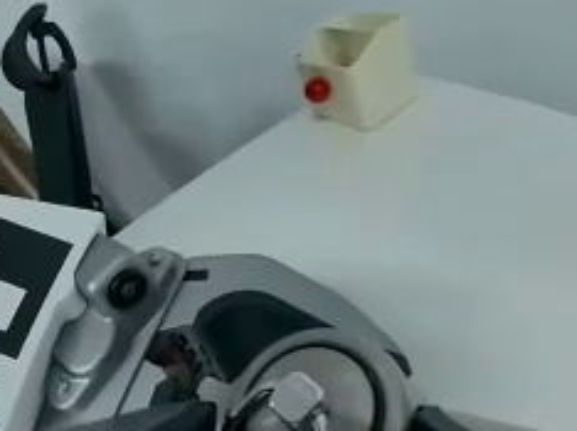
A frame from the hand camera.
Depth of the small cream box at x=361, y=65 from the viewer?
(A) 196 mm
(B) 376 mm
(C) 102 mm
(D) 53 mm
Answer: B
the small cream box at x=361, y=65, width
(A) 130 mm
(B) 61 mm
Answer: A
